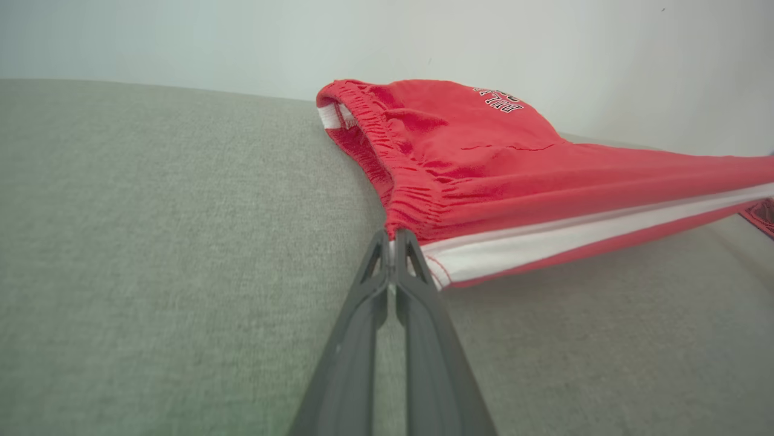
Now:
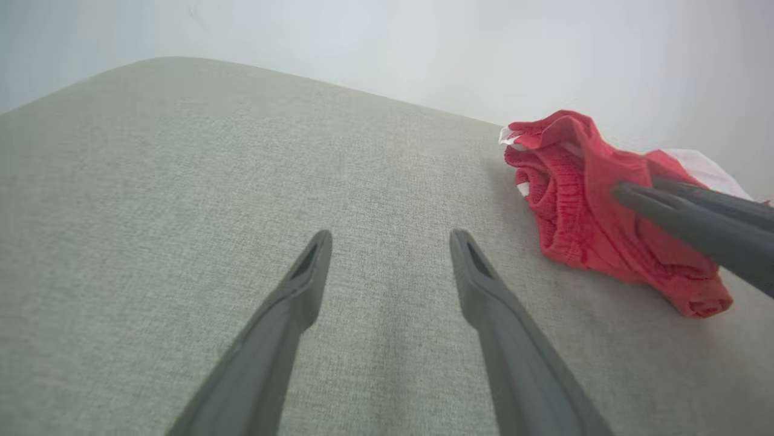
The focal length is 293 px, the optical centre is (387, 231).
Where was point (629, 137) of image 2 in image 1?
[560, 107]
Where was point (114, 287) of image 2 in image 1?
out of view
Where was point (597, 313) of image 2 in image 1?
[626, 416]
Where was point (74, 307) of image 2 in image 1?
out of view
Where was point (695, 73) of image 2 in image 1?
[618, 31]
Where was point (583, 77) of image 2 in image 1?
[510, 46]
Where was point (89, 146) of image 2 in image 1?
out of view
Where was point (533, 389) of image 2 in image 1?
on the gripper
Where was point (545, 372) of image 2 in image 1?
on the gripper
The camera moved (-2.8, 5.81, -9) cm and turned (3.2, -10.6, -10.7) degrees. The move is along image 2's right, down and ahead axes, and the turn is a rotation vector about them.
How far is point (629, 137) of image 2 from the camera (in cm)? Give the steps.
Same point in image 1: (560, 107)
Lens distortion: too large to triangulate
Depth by eye ≈ 60.1 cm
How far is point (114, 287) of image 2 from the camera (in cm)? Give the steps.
Same point in image 1: out of view, so can't triangulate
Depth by eye ≈ 14.2 cm
